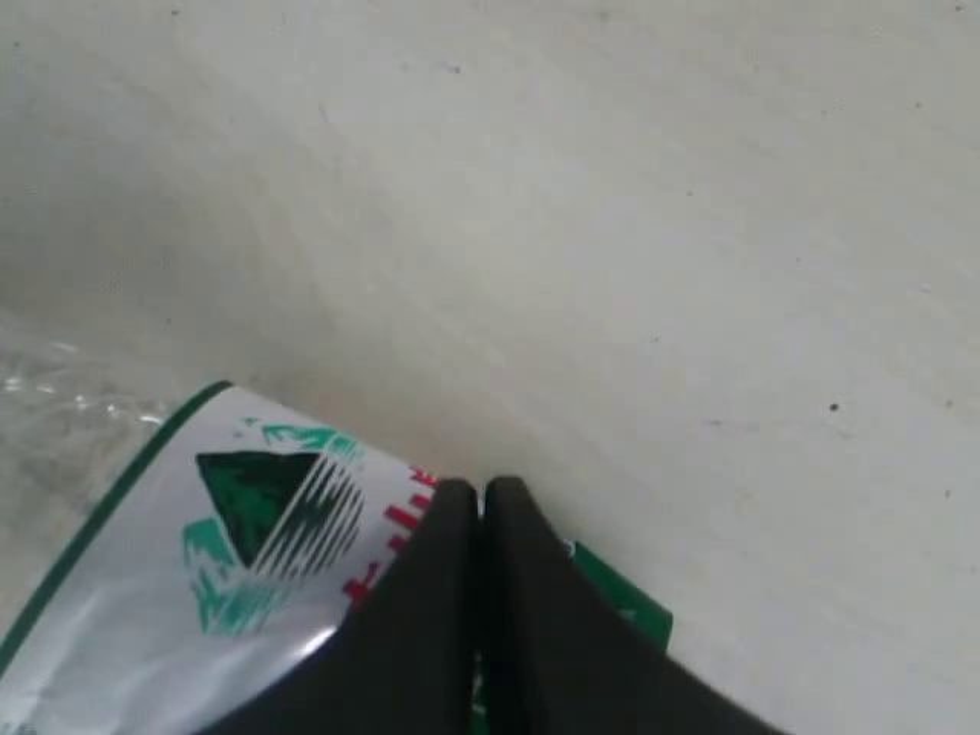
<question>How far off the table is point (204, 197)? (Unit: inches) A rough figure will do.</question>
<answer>0 in</answer>
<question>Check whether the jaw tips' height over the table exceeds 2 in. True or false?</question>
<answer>false</answer>
